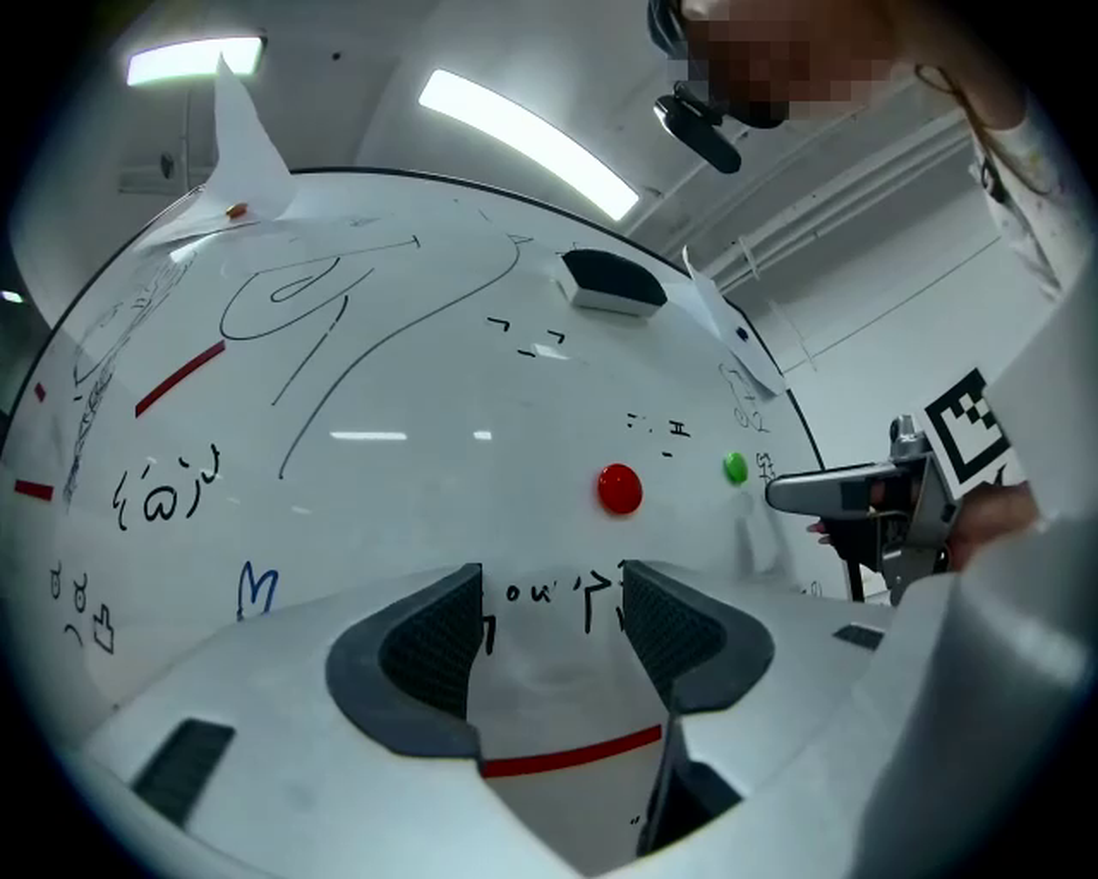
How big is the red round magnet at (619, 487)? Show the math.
Real size ≈ 3.0 cm
Endpoints: (619, 464), (619, 515)
Size in pixels = 515 - 464 = 51 px
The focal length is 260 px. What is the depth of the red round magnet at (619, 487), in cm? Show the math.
Depth = focal length * real size / size in pixels = 260 * 3.0 / 51 = 15.3 cm
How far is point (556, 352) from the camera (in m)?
0.185
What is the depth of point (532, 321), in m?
0.191
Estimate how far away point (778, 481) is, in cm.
17.1
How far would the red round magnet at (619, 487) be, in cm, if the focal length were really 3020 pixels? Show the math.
Depth = focal length * real size / size in pixels = 3020 * 3.0 / 51 = 177.6 cm
